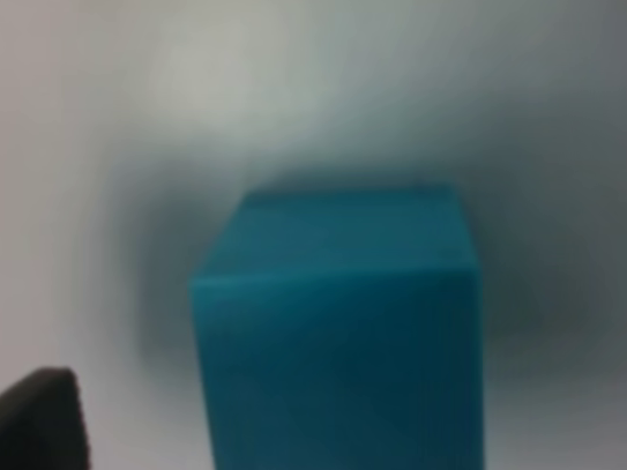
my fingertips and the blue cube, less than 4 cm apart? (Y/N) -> Y
